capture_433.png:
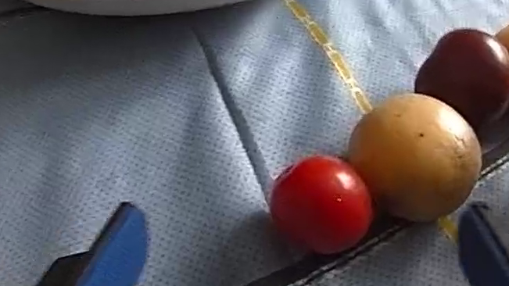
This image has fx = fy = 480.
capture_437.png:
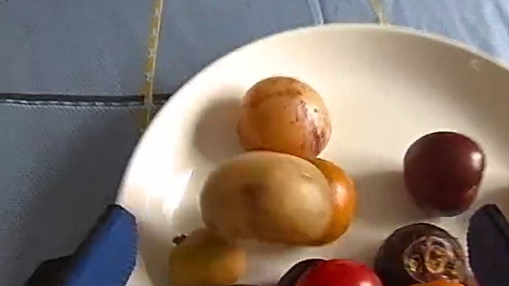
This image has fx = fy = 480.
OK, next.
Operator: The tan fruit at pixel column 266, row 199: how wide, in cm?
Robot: 3.5 cm.
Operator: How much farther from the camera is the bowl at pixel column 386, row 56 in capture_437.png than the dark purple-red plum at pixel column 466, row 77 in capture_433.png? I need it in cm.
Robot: 10.9 cm.
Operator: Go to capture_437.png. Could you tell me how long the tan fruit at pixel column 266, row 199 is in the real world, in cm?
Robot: 5.1 cm.
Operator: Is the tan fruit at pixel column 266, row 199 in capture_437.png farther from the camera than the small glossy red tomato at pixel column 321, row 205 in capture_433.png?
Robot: Yes.
